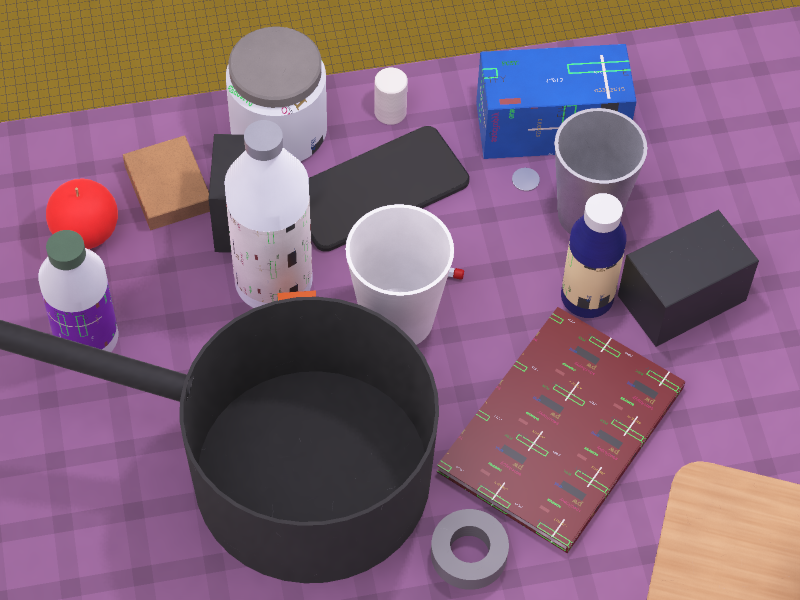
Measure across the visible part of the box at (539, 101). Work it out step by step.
Real size ≈ 14.1 cm
Endpoints: (477, 105), (635, 96)
Size in the image = sqrt((635 - 477)^2 + (105 - 96)^2) = 158 px
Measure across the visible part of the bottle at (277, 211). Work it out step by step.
Real size ≈ 6.5 cm
Endpoints: (228, 216), (309, 209)
Size in the image = sqrt((309 - 228)^2 + (216 - 209)^2) = 81 px
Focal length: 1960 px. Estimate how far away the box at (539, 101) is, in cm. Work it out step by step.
Distance = focal length * real size / size in the image = 1960 * 14.1 / 158 = 174.9 cm
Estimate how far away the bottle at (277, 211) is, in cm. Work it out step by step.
Distance = focal length * real size / size in the image = 1960 * 6.5 / 81 = 157.3 cm
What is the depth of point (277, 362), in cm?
162.7
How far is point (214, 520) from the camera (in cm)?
153.2
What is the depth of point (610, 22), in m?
2.93
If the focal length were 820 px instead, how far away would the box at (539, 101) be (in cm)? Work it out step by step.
Distance = focal length * real size / size in the image = 820 * 14.1 / 158 = 73.2 cm
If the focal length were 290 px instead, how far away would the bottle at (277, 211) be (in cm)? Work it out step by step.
Distance = focal length * real size / size in the image = 290 * 6.5 / 81 = 23.3 cm
